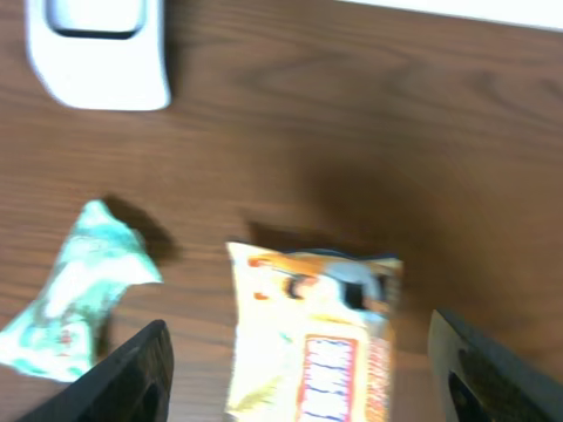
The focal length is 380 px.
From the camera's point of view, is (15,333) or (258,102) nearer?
(15,333)

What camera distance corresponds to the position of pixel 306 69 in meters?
0.35

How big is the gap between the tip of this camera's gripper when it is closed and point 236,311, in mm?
203

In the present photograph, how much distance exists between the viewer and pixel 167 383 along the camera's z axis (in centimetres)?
8.9

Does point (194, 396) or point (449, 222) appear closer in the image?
point (194, 396)

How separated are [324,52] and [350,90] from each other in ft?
0.15

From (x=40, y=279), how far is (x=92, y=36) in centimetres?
18.3

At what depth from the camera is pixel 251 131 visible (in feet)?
1.09

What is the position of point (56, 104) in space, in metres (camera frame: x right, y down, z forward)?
(-0.190, -0.090, 0.326)

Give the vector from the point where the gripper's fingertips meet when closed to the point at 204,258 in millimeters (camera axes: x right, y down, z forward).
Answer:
(-62, 3, 204)

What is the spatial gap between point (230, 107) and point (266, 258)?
0.532 ft

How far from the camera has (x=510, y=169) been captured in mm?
343

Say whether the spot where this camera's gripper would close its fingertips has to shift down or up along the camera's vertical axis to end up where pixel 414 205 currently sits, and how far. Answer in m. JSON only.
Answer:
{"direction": "up", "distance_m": 0.039}

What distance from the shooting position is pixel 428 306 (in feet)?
0.99

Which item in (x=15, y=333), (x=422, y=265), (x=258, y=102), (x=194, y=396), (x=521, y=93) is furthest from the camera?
(x=521, y=93)

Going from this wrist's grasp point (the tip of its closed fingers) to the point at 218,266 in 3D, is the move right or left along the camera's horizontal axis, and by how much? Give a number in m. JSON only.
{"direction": "left", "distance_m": 0.051}

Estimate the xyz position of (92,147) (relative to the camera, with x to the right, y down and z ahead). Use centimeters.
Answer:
(-15.6, -5.3, 31.7)

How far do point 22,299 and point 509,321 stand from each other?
0.38m

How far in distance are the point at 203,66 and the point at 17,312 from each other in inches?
9.75

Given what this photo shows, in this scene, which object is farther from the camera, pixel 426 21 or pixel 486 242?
pixel 426 21

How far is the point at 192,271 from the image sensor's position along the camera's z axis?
0.971 ft

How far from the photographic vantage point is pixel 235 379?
272 millimetres

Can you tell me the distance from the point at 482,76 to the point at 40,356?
0.44 metres

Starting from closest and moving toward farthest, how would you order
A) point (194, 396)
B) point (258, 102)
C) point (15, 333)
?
point (15, 333) < point (194, 396) < point (258, 102)

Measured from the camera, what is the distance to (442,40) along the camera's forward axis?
1.241ft

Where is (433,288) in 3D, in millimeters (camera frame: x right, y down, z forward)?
(124, 64, 307)

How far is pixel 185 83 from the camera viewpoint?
0.34 metres
